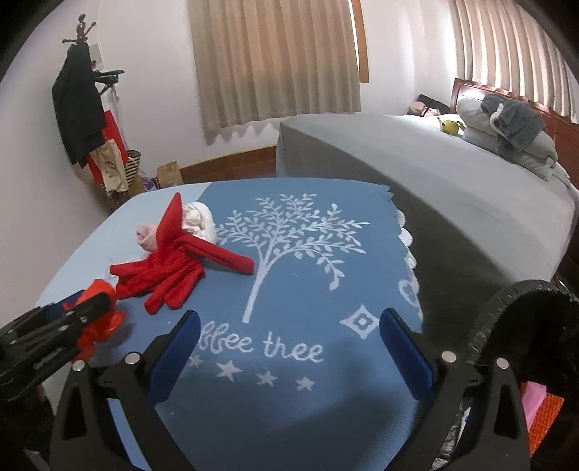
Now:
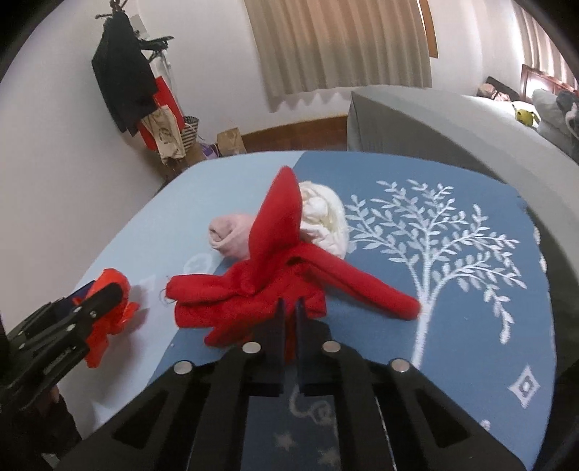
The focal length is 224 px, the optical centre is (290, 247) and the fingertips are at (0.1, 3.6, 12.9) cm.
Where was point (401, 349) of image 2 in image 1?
[241, 293]
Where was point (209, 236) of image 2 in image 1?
[136, 237]
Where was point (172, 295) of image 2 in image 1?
[114, 273]
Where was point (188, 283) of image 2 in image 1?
[124, 265]
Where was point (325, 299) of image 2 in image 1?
[203, 268]
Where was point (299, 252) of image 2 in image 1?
[181, 240]
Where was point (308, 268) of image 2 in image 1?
[185, 246]
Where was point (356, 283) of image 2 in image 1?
[212, 252]
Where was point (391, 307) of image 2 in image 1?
[232, 267]
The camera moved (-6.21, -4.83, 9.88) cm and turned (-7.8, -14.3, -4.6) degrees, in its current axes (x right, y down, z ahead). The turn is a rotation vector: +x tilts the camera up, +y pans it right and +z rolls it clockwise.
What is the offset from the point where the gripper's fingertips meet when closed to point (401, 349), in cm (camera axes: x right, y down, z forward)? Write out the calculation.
Match in image 1: (241, 293)
Lens distortion: too large to triangulate
Depth ~ 11.3 cm
Right of the camera ~ 6.7 cm
Down from the camera ~ 6.2 cm
Offset = (right, down, depth) - fingertips = (6.7, 6.2, 11.3) - (0.1, 3.6, 12.9) = (6.6, 2.6, -1.6) cm
Is that point where the fingertips would close? no
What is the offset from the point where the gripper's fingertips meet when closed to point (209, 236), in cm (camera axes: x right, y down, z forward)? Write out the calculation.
Match in image 1: (136, 237)
Lens distortion: too large to triangulate
Depth ~ 15.8 cm
Right of the camera ~ -6.0 cm
Down from the camera ~ -0.8 cm
Offset = (right, down, depth) - fingertips = (-6.0, -0.8, 15.8) - (0.1, 3.6, 12.9) = (-6.1, -4.4, 2.9) cm
Is that point where the fingertips would close? no
